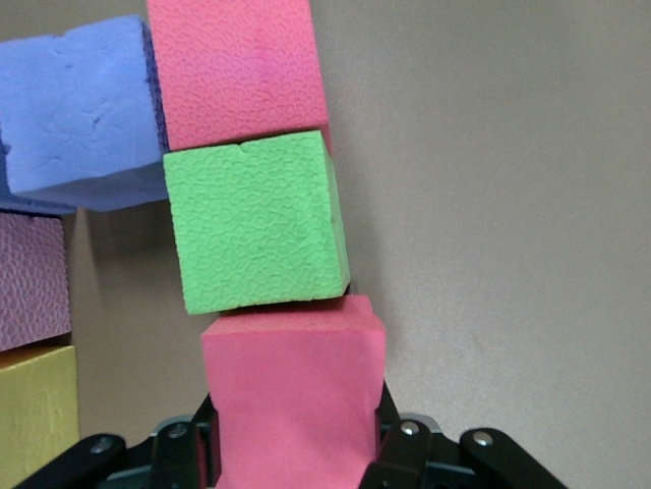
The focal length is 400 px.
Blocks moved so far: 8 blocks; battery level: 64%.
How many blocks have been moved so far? 8 blocks have been moved so far.
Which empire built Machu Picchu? The Inca Empire
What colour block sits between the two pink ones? Green
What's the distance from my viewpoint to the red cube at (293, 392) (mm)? 122 millimetres.
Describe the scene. Several colourful textured foam blocks in pink, green, blue, purple and yellow sit close together on a plain grey surface. A black gripper reaches in from the bottom edge, with its fingers on either side of a pink block.
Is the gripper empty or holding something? Holding a pink block
